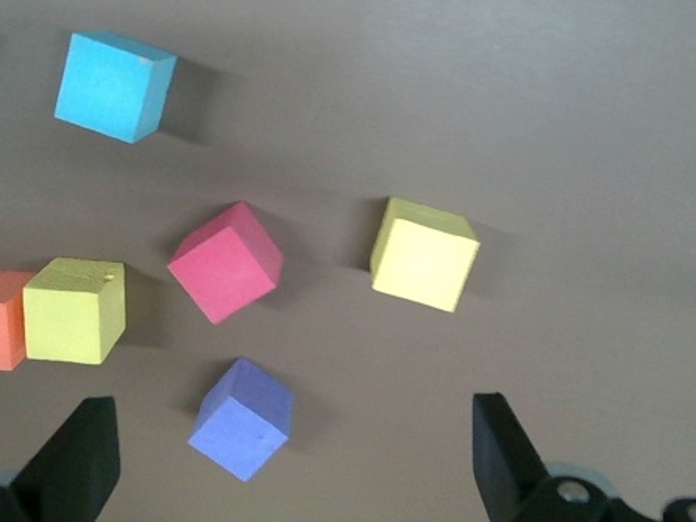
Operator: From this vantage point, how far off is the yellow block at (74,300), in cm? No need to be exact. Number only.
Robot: 46
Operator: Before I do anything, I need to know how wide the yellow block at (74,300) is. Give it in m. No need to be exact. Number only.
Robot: 0.08
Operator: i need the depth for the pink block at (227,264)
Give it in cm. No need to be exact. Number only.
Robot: 45
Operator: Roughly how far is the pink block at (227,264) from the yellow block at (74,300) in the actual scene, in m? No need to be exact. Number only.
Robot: 0.12
